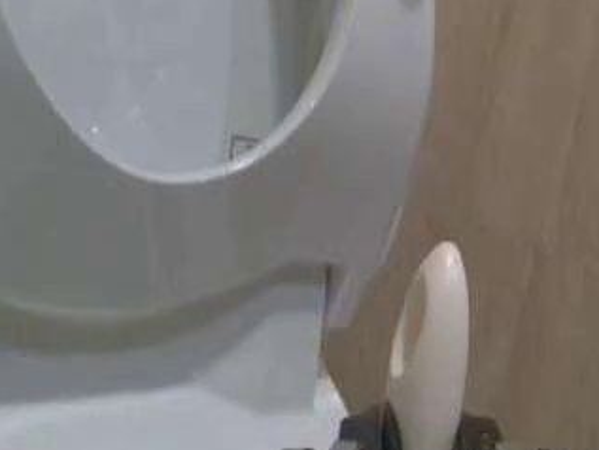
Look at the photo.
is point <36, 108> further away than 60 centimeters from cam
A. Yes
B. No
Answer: B.
